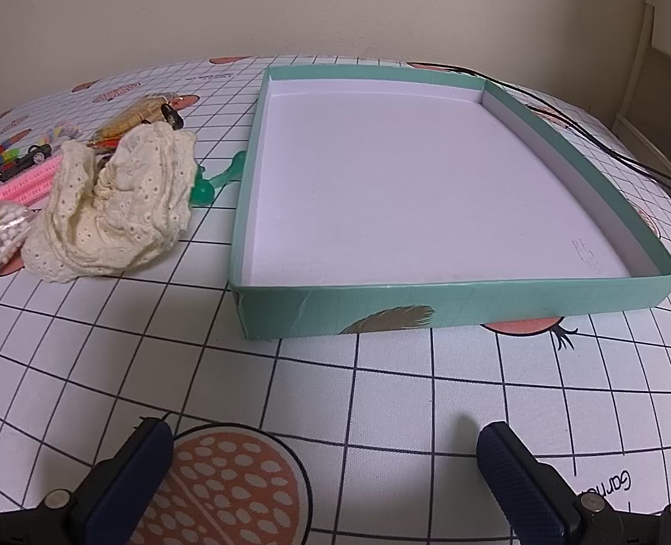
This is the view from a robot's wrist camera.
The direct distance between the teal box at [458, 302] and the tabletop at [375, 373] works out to 0.040 meters.
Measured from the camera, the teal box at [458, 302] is 0.130 meters away.
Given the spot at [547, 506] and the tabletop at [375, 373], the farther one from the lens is the tabletop at [375, 373].
